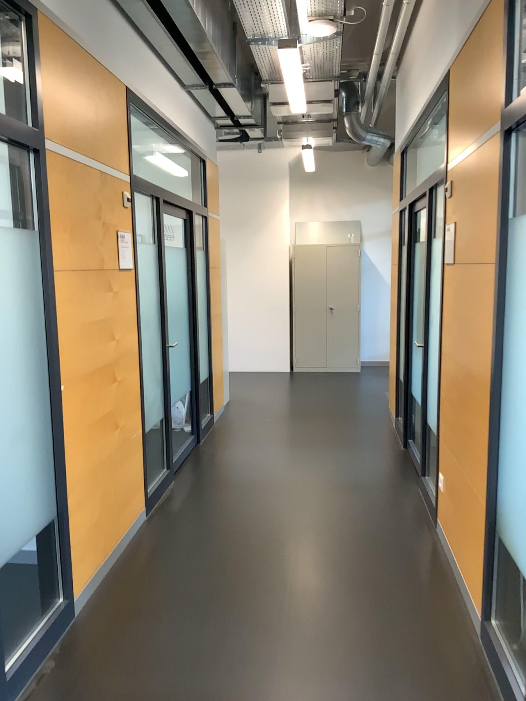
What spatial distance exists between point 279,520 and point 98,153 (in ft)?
7.74

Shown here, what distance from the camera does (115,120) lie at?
3.19 metres

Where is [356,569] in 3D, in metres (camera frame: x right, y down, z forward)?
(0.49, 1.17, 3.01)

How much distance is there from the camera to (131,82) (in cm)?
359

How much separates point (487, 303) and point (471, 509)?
41.5 inches

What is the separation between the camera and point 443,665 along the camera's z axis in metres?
2.29

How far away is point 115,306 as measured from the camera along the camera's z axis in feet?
10.4

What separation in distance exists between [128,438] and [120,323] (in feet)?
2.19

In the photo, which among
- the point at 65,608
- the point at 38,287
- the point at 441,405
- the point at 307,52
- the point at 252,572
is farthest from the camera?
the point at 307,52

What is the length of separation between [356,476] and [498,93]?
114 inches

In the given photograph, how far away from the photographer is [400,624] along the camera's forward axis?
2.55 meters

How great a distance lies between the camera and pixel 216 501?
3924 mm

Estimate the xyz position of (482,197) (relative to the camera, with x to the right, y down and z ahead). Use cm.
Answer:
(90, -59, 238)

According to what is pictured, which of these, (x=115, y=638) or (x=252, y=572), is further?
(x=252, y=572)

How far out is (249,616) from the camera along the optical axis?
263 cm

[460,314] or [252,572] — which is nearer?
[460,314]

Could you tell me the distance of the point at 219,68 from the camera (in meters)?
4.41

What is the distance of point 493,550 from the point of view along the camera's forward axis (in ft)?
7.87

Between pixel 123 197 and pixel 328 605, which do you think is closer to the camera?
pixel 328 605

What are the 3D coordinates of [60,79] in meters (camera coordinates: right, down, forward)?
(-0.88, -1.14, 2.53)

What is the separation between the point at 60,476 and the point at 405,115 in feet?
12.5

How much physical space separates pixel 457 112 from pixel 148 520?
290 centimetres

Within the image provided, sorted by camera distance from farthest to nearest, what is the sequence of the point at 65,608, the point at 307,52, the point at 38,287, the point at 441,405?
the point at 307,52 → the point at 441,405 → the point at 65,608 → the point at 38,287
